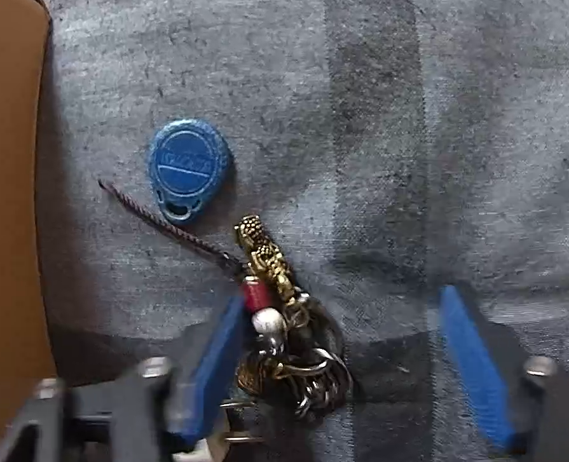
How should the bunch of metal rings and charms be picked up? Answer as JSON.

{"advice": "Grip it firmly around the cluster of rings and lift slowly, since the loose parts can shift or snag on the cloth."}

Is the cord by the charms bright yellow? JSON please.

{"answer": "No, the cord is dark brown."}

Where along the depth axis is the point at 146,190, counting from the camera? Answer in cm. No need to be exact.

about 12 cm

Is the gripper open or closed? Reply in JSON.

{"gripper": "open"}

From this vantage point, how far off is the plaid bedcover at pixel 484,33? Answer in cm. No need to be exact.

about 10 cm

